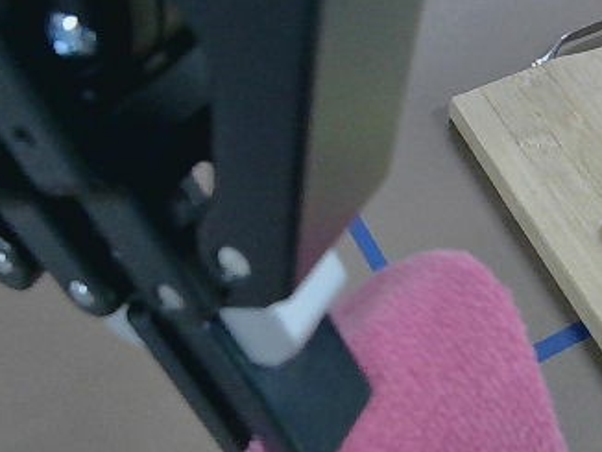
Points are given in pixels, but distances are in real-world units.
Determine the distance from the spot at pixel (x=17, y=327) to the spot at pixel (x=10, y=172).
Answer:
Approx. 38.5 centimeters.
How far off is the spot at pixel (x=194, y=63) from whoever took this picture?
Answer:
Approx. 11.8 centimeters.
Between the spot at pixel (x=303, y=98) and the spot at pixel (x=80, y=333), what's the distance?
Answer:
Approx. 41.7 centimeters.
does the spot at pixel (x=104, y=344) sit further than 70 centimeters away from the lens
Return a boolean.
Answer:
False
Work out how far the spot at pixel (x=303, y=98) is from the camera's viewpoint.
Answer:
Approx. 8.6 centimeters.
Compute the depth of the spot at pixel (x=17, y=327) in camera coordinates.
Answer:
Approx. 48.2 centimeters.
